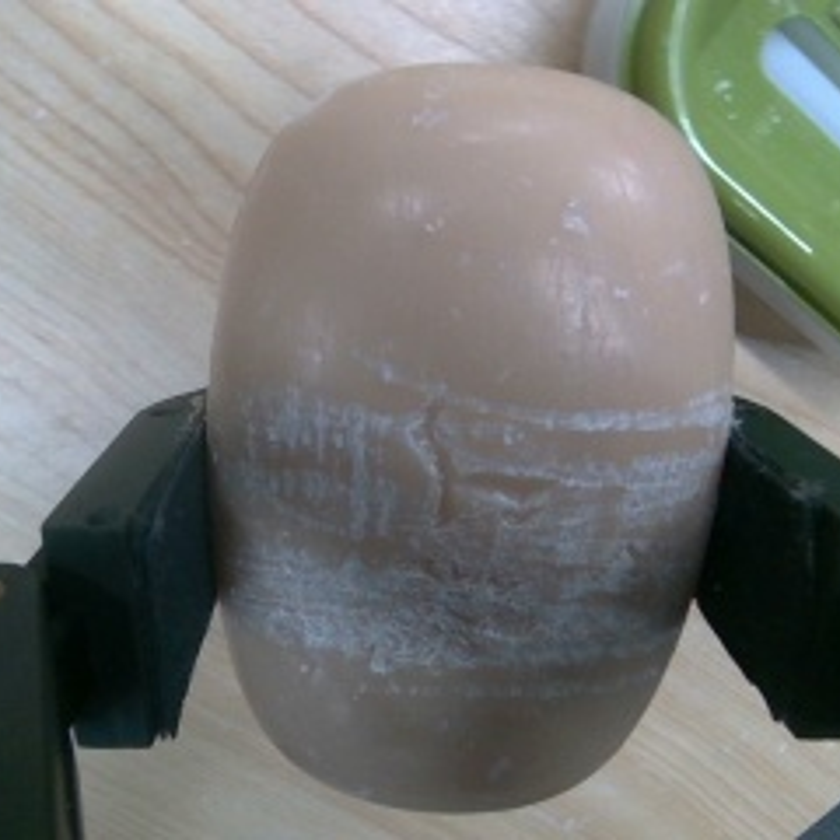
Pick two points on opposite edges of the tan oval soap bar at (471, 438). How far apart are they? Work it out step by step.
Physical size ≈ 5.5 cm
Opposite edges: (206, 424), (723, 452)
Size in the image = √((723 - 206)² + (452 - 424)²) = 518 px
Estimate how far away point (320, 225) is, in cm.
6.9
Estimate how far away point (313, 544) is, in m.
0.076
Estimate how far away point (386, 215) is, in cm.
6.7
